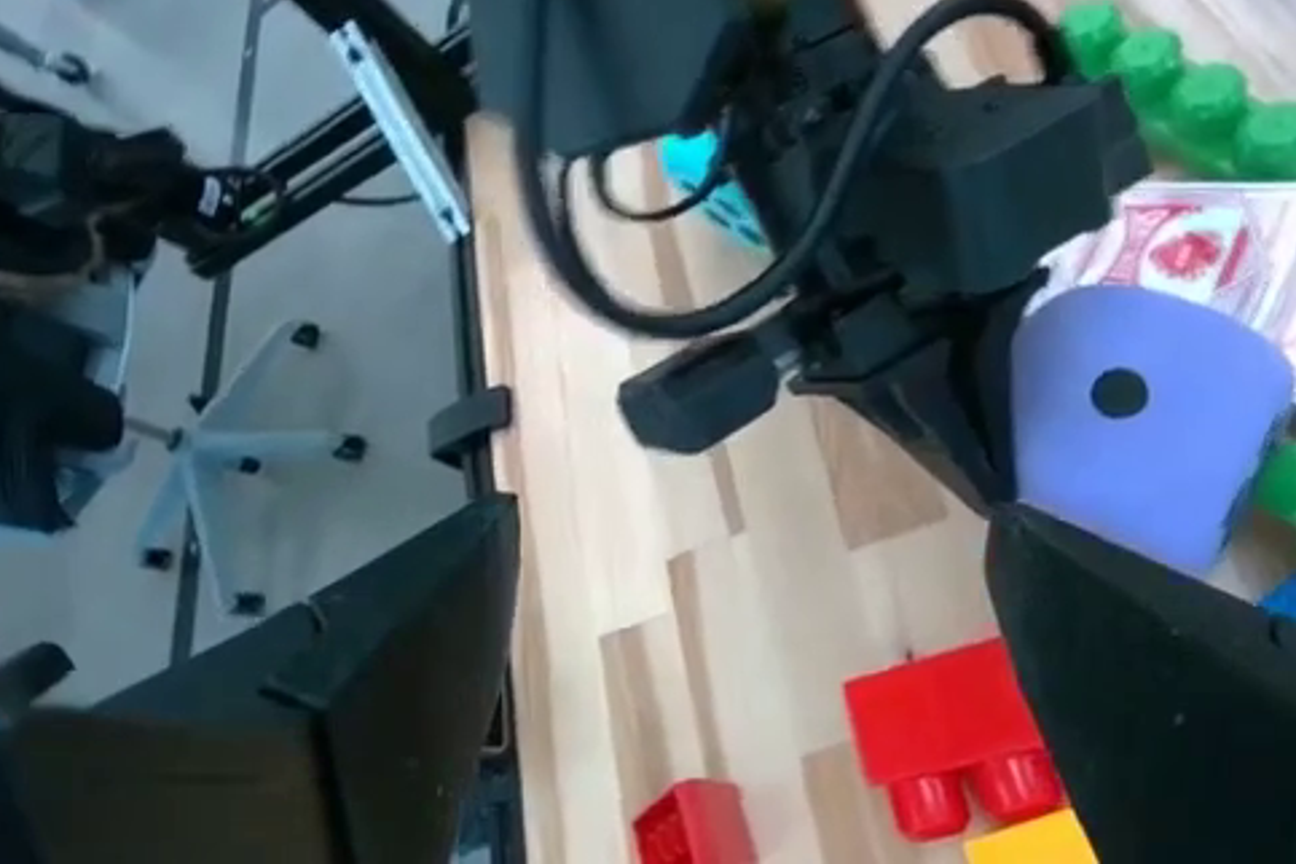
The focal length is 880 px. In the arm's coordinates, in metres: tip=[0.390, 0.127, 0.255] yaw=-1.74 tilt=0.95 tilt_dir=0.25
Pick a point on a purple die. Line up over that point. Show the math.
Purple die: at (1152, 385)
Spot straight below the gripper: (1066, 730)
Gap right in the image ~ 0.053 m
Gap up in the image ~ 0.091 m
Image right, in the arm's axes = (cos(yaw), sin(yaw)) = (cos(-1.74), sin(-1.74)) = (-0.168, -0.986)
Image up, in the arm's axes = (-sin(yaw), cos(yaw)) = (0.986, -0.168)
Move = gap right * image right + gap up * image up = 0.053 * (-0.168, -0.986) + 0.091 * (0.986, -0.168) = (0.081, -0.068) m
Goal = tip + move = (0.390, 0.127) + (0.081, -0.068) = (0.471, 0.059) m
Length of the move = sqrt(0.081**2 + (-0.068)**2) = 0.106 m
Lined up already (within 0.02 m)? 0.106 >= 0.02, so no
